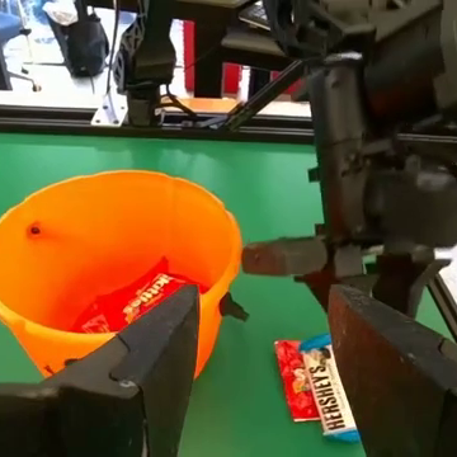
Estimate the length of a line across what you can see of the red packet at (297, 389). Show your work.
Physical size ~ 7.1 cm
Edge pixels: (285, 340), (305, 420)
Size in the image = sqrt((305 - 285)**2 + (420 - 340)**2) = 82 px
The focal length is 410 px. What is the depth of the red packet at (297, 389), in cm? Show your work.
Depth = focal length * physical size / size in the image = 410 * 7.1 / 82 = 35.5 cm
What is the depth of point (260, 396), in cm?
34.7
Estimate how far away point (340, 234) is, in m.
0.254
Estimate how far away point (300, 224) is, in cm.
52.6
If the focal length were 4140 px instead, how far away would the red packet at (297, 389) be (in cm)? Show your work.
Depth = focal length * physical size / size in the image = 4140 * 7.1 / 82 = 358.5 cm
